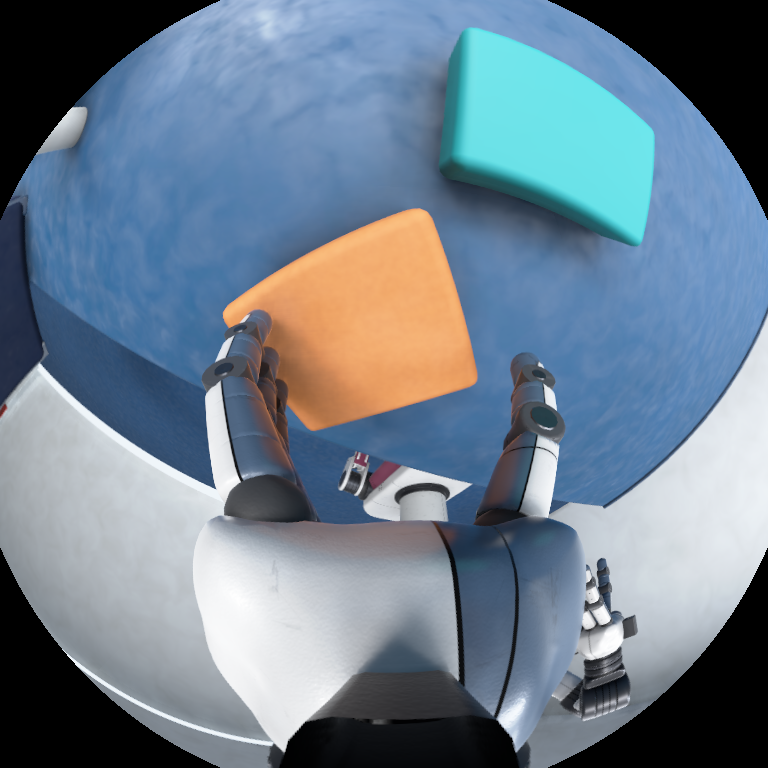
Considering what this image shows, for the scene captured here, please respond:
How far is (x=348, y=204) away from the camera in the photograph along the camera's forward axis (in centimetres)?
16.4

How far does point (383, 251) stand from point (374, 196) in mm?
97

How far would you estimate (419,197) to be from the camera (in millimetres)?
160

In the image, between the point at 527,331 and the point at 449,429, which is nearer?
the point at 527,331

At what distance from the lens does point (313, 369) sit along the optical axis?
0.514ft

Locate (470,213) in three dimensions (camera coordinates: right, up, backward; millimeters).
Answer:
(71, 140, -165)

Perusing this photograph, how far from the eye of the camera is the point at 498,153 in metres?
0.092

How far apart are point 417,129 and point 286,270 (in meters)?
0.156

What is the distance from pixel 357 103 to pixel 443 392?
0.239 metres

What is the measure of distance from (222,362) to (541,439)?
0.376 feet

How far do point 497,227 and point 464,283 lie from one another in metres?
0.061

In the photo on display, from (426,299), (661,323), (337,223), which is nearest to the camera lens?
(426,299)

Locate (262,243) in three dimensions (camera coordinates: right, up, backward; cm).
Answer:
(-10.8, 12.5, -18.1)

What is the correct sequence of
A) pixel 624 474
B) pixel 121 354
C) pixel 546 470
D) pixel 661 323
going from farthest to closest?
1. pixel 121 354
2. pixel 624 474
3. pixel 661 323
4. pixel 546 470

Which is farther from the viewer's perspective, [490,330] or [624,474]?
[624,474]

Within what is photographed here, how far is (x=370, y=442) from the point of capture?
343mm

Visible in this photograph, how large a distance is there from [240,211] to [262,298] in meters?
0.123

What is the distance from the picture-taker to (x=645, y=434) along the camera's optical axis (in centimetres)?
35.8

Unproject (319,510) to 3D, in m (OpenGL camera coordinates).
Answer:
(-0.650, -1.274, -2.259)

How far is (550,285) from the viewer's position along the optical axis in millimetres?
196

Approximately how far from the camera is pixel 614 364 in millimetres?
248

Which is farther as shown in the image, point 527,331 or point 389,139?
point 527,331

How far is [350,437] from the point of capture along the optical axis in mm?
338
